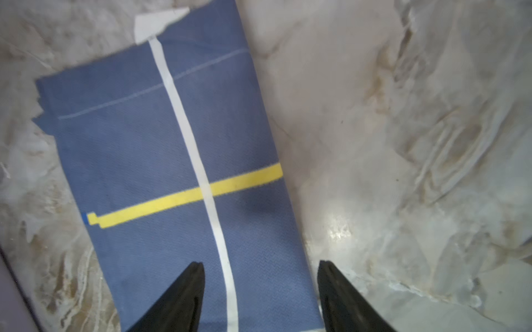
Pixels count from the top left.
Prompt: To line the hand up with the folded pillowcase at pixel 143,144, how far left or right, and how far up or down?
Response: 8.6 cm left; 4.1 cm up

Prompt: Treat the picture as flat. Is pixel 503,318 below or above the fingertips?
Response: below

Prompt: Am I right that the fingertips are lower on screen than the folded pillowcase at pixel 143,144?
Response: yes

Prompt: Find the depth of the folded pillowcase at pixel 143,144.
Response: approximately 13.4 cm

